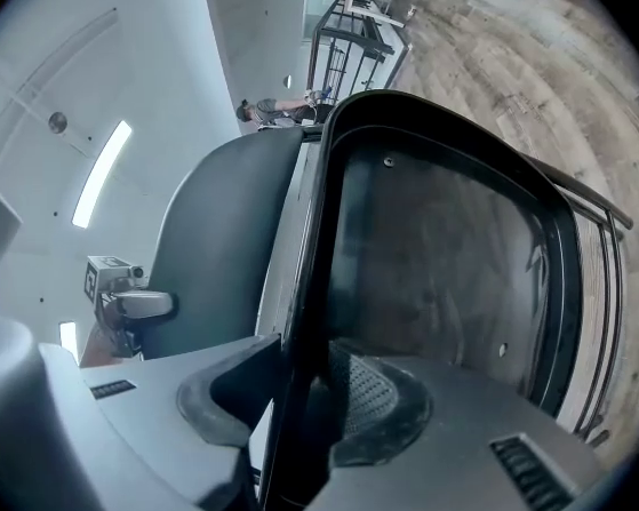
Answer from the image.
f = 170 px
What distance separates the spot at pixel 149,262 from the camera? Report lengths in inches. Around 98.9 in.
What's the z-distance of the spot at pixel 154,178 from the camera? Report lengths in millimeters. It's about 2181 mm away.
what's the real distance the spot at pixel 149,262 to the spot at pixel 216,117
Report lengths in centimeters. roughly 302.9 cm
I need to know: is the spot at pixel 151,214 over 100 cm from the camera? yes
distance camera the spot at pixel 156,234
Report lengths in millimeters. The depth is 2585 mm.
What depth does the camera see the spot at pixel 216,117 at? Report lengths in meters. Maybe 2.106 m.
